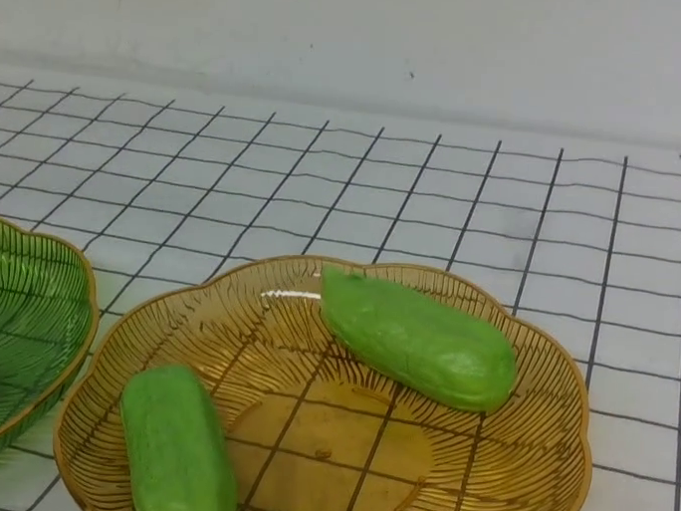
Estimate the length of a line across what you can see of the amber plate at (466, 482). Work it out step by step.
Actual size: about 24.7 cm
Opposite edges: (55, 436), (586, 429)
Apparent size = sqrt((586 - 55)^2 + (436 - 429)^2) = 531 px
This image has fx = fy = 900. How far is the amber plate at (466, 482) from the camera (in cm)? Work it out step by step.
Depth = focal length * actual size / apparent size = 900 * 24.7 / 531 = 41.9 cm
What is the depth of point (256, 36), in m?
0.762
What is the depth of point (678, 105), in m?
0.679
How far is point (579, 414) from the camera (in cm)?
42.3
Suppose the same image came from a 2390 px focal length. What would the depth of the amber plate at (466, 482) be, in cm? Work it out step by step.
Depth = focal length * actual size / apparent size = 2390 * 24.7 / 531 = 111.2 cm
